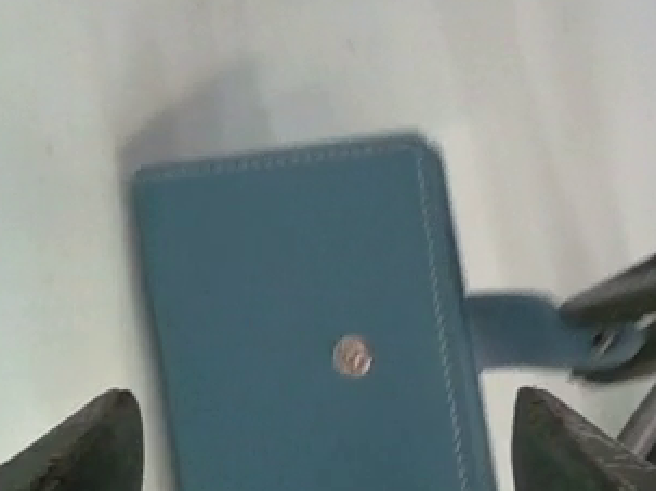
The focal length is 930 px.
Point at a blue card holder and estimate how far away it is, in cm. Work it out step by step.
Location: (328, 340)
Edge pixels: (164, 384), (574, 331)
Apparent size = sqrt((574 - 164)^2 + (384 - 331)^2) = 413 px
Physical size: about 9.8 cm
Distance = focal length * physical size / apparent size = 930 * 9.8 / 413 = 22.1 cm
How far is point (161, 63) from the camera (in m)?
0.244
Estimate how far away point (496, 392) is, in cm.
36.6
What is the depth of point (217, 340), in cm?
22.2
